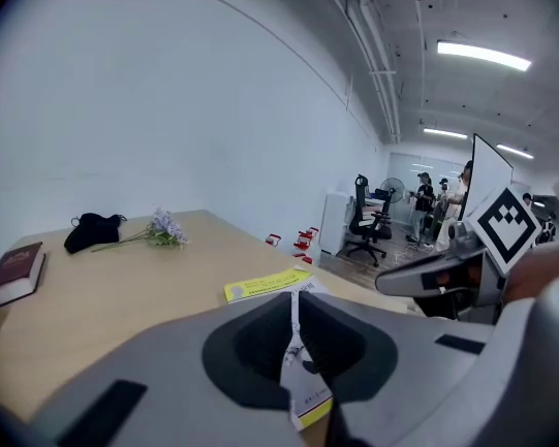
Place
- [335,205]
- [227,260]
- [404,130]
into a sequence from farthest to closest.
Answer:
[404,130] > [335,205] > [227,260]

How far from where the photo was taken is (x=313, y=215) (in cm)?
187.1

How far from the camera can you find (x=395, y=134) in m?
3.428

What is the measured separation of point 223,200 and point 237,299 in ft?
2.683

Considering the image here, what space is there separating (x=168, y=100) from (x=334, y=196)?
191.3 cm

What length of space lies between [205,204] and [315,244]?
96.7 centimetres

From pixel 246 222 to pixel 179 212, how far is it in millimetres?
484

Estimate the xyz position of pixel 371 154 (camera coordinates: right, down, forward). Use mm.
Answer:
(2275, -1729, 3279)

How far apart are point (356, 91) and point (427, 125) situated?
287.2cm

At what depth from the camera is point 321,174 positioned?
178.2 centimetres

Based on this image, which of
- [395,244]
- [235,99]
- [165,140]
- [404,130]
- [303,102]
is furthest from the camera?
[404,130]

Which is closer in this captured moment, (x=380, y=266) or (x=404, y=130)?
(x=380, y=266)

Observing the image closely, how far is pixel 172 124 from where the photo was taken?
24.38 inches

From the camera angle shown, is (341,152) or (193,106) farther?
(341,152)

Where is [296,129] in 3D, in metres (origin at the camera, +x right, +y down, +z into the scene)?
(0.140, -0.858, 1.273)

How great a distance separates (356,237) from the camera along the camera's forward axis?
2.575 metres

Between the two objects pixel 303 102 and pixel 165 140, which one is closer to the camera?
pixel 165 140

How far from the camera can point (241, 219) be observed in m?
1.117

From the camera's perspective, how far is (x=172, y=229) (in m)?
0.413

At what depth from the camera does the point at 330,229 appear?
2082mm

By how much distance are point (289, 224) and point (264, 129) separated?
90.8cm

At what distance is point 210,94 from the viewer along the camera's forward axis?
2.267 feet

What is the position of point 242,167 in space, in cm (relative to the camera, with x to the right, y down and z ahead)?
(-25.6, -37.6, 100.9)
